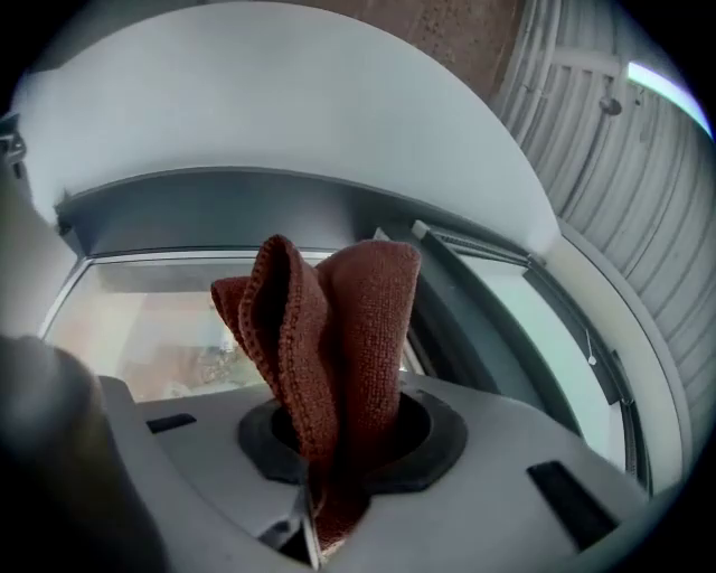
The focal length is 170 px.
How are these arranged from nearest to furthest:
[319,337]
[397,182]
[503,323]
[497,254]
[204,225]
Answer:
1. [319,337]
2. [503,323]
3. [204,225]
4. [397,182]
5. [497,254]

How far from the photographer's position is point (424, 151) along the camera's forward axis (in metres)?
0.24

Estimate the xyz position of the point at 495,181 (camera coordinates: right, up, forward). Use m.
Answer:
(0.353, 0.255, 0.324)

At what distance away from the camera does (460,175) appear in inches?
11.56

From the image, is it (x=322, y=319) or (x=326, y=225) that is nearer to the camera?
(x=322, y=319)

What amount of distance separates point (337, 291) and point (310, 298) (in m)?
0.01

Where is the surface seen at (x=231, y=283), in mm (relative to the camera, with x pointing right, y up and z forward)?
(-59, -1, 69)

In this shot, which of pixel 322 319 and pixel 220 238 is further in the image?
pixel 220 238

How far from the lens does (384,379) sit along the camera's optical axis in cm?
5.6

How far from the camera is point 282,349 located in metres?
0.05

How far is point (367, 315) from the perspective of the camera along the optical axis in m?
0.06

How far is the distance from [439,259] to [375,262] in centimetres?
20.1

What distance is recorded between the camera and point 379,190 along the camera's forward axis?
0.26 meters

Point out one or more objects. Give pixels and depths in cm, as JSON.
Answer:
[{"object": "cloth", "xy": [319, 325], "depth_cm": 6.2}]

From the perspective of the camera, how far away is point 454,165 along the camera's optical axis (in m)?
0.28

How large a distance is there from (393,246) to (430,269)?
0.15 m

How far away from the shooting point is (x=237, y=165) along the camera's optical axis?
0.18m

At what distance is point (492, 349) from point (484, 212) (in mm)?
434
